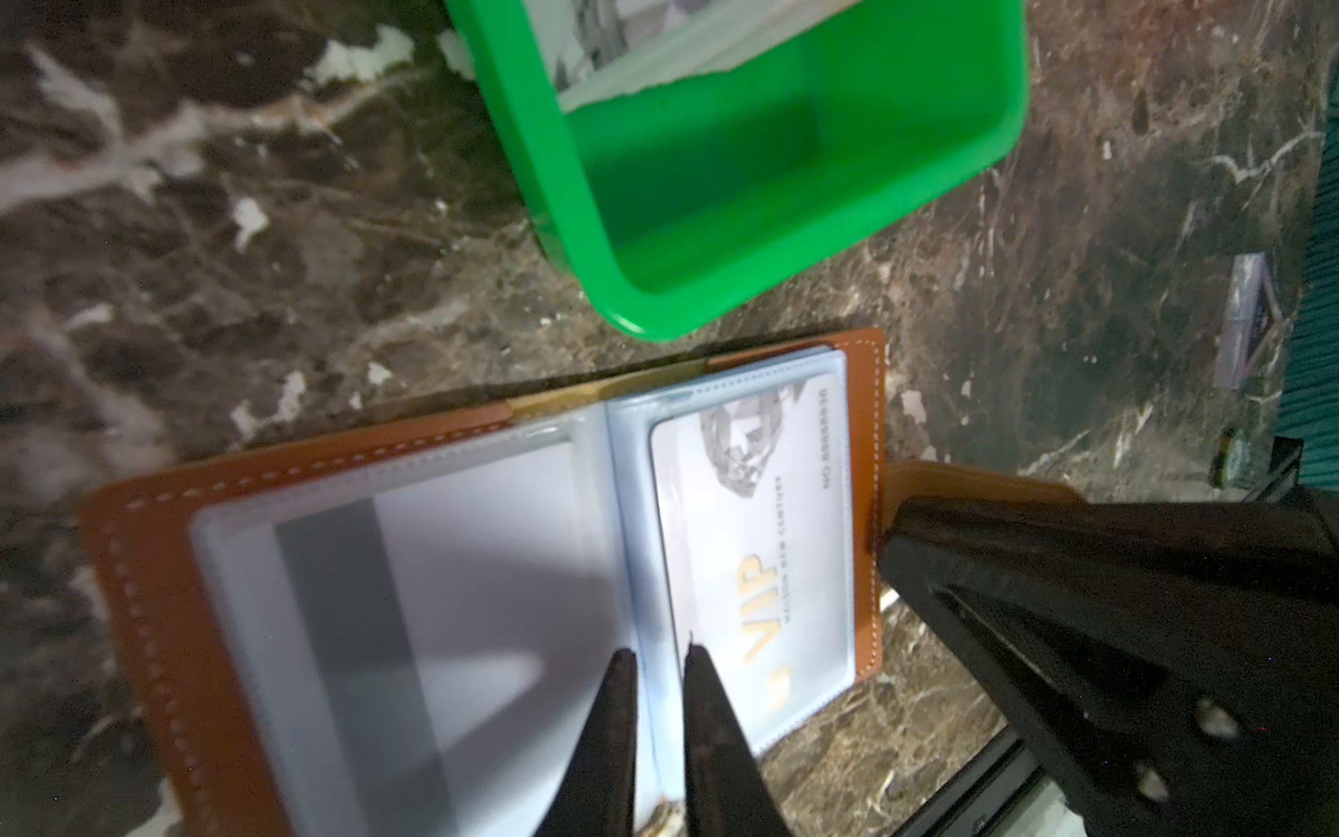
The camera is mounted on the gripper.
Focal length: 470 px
Please estimate the real-world length of the pale VIP card, taking its longest visible dimension. Round it. Reply in plain English.

Estimated 3 inches.

Compute the depth of the pale VIP card in camera coordinates. Round it. Reply in plain English.

4 inches.

Could you estimate how far the green tray is from the camera? Round it. Reply in plain English.

Close to 4 inches.

